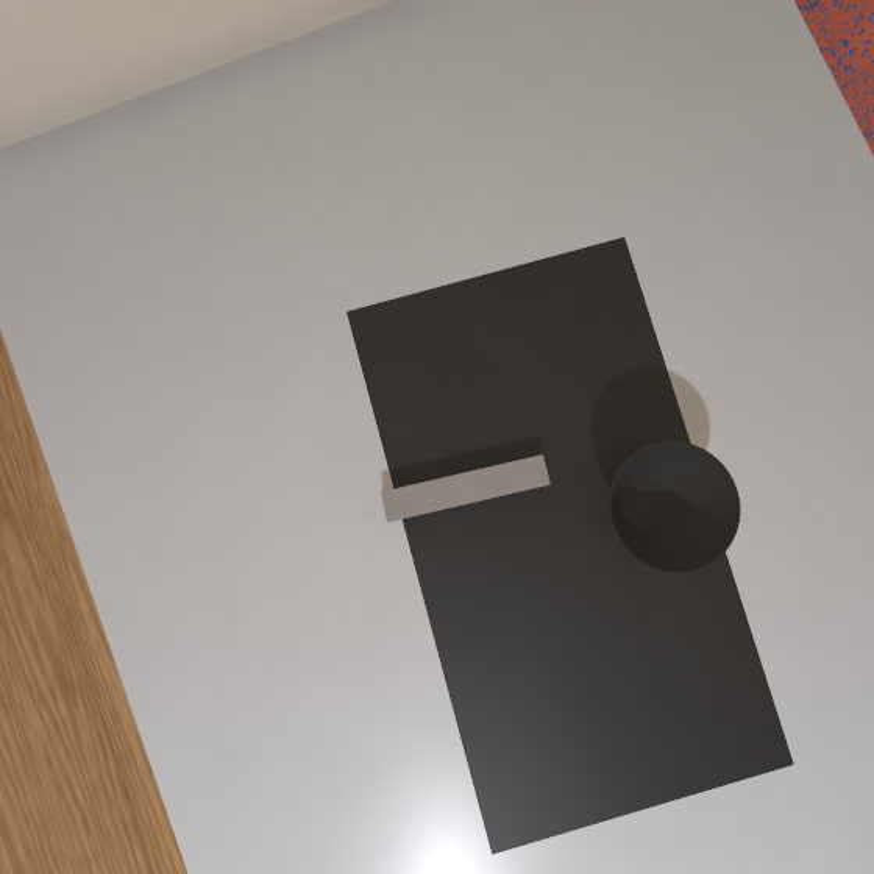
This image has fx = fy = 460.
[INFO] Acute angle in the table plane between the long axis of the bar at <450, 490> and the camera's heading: 76 deg
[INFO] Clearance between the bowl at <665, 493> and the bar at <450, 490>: 5 centimeters
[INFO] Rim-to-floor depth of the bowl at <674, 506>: 5 centimeters
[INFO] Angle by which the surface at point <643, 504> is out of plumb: 90 deg
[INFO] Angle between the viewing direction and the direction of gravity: 5 deg
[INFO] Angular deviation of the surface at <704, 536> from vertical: 27 deg
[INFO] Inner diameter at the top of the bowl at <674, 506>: 10 centimeters
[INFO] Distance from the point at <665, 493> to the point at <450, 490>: 19 centimeters
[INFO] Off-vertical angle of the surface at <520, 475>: 90 deg
